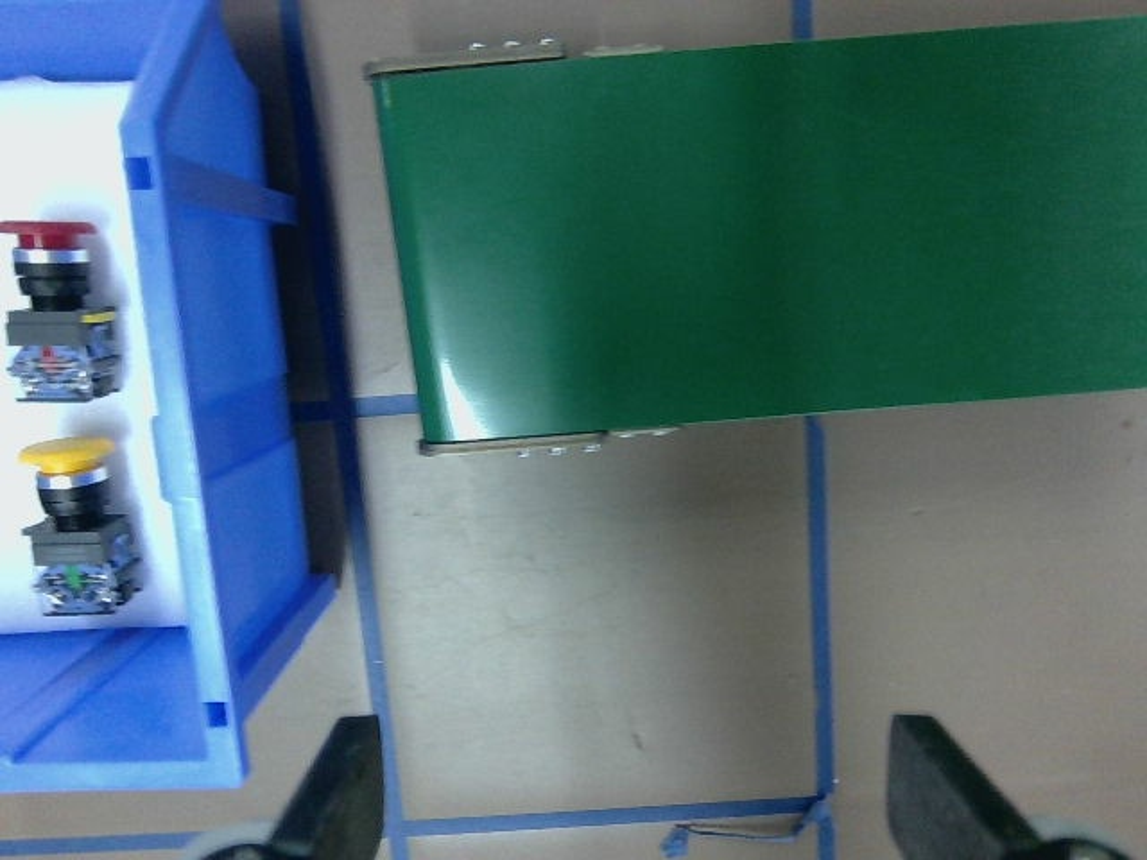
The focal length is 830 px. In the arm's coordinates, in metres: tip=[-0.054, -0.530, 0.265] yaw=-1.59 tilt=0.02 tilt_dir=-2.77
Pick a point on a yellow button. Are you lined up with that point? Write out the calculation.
Yellow button: pixel (81, 452)
Where the gripper would land: (603, 476)
Error right in the image ≈ -0.233 m
Error up in the image ≈ 0.028 m
Image right, in the arm's axes = (cos(yaw), sin(yaw)) = (cos(-1.59), sin(-1.59)) = (-0.019, -1.000)
Image up, in the arm's axes = (-sin(yaw), cos(yaw)) = (1.000, -0.019)
Move = error right × image right + error up × image up = -0.233 × (-0.019, -1.000) + 0.028 × (1.000, -0.019) = (0.032, 0.232) m
Target = tip + move = (-0.054, -0.530) + (0.032, 0.232) = (-0.022, -0.298) m
Distance to move = √(0.032² + 0.232²) = 0.234 m
Lined up (within 0.02 m)? 0.234 ≥ 0.02, so no
